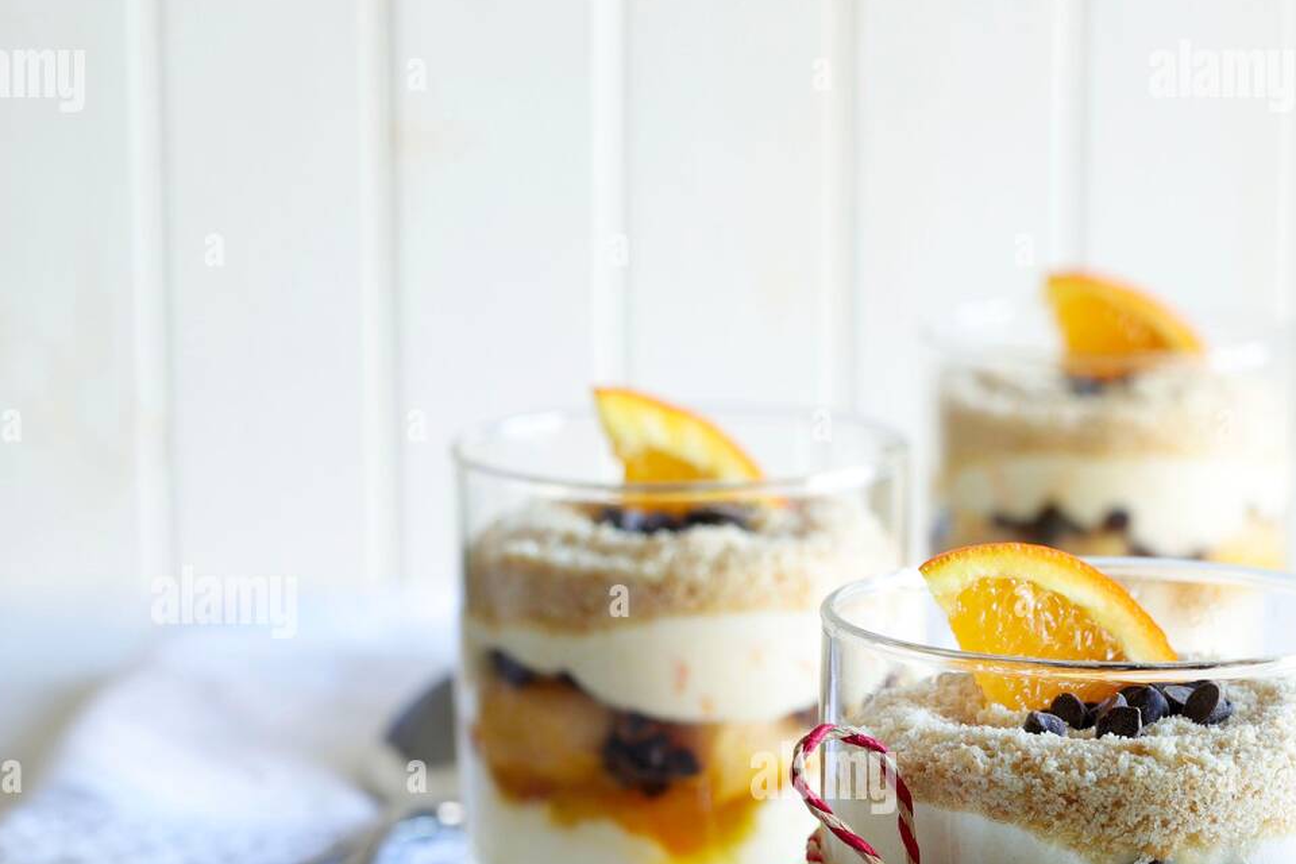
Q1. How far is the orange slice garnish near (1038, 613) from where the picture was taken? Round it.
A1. 56 centimeters

